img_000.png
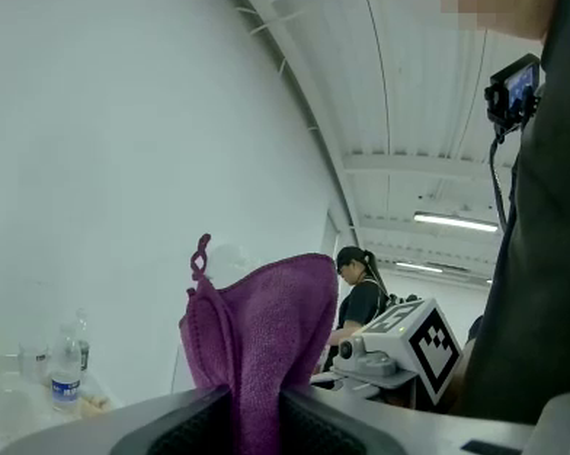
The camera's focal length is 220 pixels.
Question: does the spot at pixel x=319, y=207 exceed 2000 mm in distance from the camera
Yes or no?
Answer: Yes.

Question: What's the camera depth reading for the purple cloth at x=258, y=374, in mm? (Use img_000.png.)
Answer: 85 mm.

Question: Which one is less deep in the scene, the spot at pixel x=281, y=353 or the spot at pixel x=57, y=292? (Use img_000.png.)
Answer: The spot at pixel x=281, y=353.

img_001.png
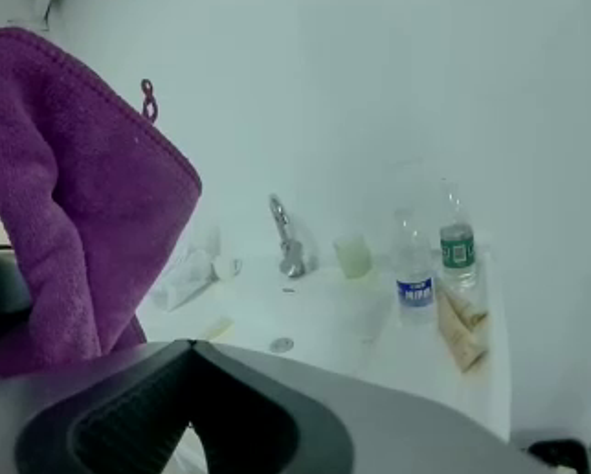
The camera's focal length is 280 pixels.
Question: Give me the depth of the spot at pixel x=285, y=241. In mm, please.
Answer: 832 mm.

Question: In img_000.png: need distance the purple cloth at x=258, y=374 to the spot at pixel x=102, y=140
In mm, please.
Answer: 814 mm.

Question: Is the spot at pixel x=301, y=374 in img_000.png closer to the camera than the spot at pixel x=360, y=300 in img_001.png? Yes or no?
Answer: Yes.

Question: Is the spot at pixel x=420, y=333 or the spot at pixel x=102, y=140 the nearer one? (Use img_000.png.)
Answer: The spot at pixel x=420, y=333.

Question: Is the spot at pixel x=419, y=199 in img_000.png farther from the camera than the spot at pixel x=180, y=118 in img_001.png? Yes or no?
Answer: Yes.

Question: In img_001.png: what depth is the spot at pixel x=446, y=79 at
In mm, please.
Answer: 560 mm.

